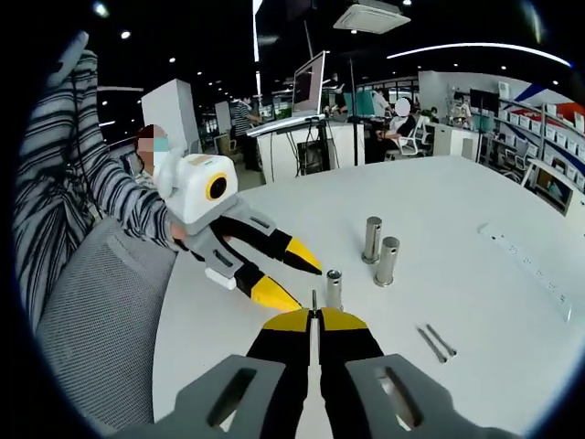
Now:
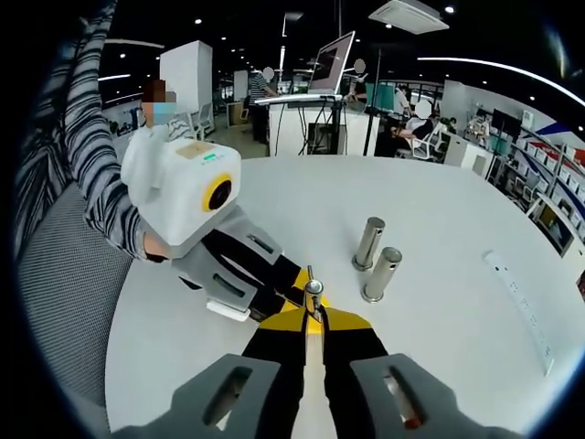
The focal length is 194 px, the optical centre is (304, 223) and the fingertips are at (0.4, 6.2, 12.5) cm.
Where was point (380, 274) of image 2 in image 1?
[385, 261]
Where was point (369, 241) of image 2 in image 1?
[372, 238]
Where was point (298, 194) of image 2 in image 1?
[302, 212]
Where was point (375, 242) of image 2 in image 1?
[377, 237]
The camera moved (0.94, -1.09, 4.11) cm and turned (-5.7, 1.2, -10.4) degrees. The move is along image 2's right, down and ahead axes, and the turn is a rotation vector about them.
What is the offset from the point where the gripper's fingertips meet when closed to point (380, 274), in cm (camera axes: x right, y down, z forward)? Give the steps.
Match in image 1: (385, 261)
Lens distortion: small
Without the rotation = (385, 261) rotated by (5.7, -1.2, 10.4) degrees = (373, 254)
Shift in y = 254 - 274 = -20 px
Pixels from centre = 254 - 223 = 31 px
Depth = (focal length × move down - pixels from centre × move ahead) / shift = (194 × (-1.09) - 31 × 4.11) / (-20) = (-211.46 - 127.41) / (-20) = -338.87 / (-20) = 16.9 cm
Right of the camera ≈ 7.2 cm
Down from the camera ≈ 4.8 cm
From the fingertips = (right, down, depth) - fingertips = (7.2, 4.8, 16.9) - (0.4, 6.2, 12.5) = (6.8, -1.4, 4.4) cm
Between the fingers? no
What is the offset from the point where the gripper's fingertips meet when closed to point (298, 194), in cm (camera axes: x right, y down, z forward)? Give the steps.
Match in image 1: (302, 212)
Lens distortion: small
Without the rotation = (302, 212) rotated by (5.7, -1.2, 10.4) degrees = (302, 192)
Shift in x = 302 - 298 = 4 px, too small to triangulate
Depth by eye ≈ 35.6 cm
Right of the camera ≈ -1.1 cm
Down from the camera ≈ -5.5 cm
From the fingertips = (right, down, depth) - fingertips = (-1.1, -5.5, 35.6) - (0.4, 6.2, 12.5) = (-1.5, -11.7, 23.1) cm
Between the fingers? no
